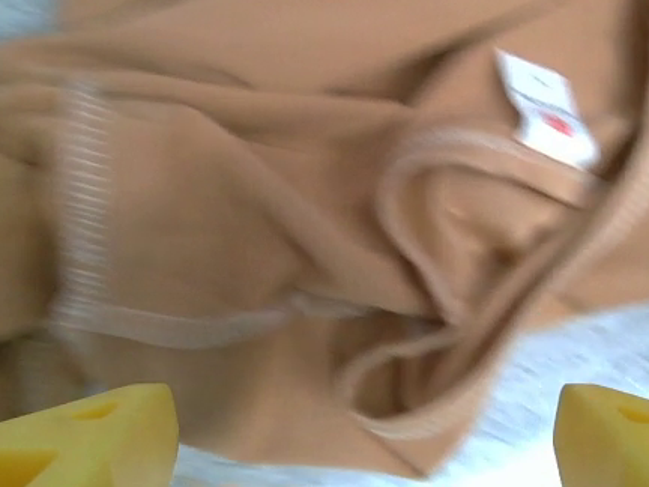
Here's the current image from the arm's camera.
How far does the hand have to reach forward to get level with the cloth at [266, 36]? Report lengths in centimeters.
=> 10.0 centimeters
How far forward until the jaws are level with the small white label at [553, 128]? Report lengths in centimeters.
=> 9.1 centimeters
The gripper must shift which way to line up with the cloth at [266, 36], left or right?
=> Left
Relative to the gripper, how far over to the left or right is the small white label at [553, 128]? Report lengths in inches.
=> Right: 2.1 inches
